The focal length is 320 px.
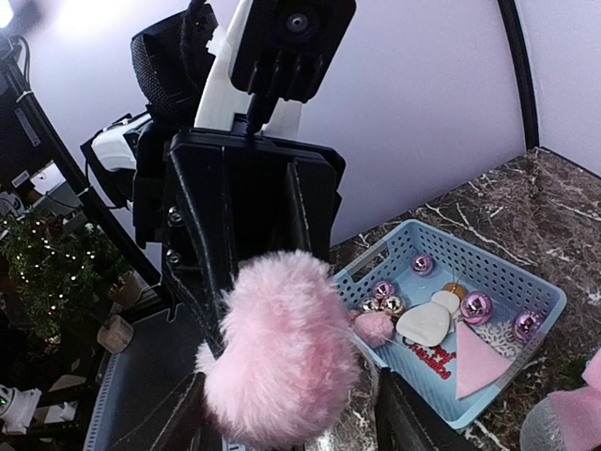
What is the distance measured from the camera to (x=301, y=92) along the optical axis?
0.119 m

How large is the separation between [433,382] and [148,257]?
643mm

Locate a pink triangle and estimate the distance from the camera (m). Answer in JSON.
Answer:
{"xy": [481, 362], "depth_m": 0.335}

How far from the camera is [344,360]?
0.229 ft

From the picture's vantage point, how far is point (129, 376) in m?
0.612

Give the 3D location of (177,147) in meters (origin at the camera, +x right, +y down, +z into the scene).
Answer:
(-0.044, -0.030, 0.115)

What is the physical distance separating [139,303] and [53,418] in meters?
0.423

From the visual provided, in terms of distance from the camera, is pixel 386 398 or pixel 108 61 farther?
pixel 108 61

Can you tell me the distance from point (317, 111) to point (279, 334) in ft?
1.901

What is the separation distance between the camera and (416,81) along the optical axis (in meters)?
0.579

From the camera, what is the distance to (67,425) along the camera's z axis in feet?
1.732

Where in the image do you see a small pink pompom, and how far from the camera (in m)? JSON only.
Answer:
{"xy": [374, 328], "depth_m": 0.425}

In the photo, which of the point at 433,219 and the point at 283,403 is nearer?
the point at 283,403

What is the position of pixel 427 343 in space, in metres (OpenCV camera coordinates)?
(0.182, 0.157, 0.384)

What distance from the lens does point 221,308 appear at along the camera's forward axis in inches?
3.34

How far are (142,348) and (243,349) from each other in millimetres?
745

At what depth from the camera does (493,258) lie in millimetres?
371

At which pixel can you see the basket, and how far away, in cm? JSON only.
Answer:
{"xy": [500, 273], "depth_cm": 36.7}

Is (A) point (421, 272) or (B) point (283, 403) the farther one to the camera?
(A) point (421, 272)

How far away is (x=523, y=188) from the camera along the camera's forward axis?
542 mm
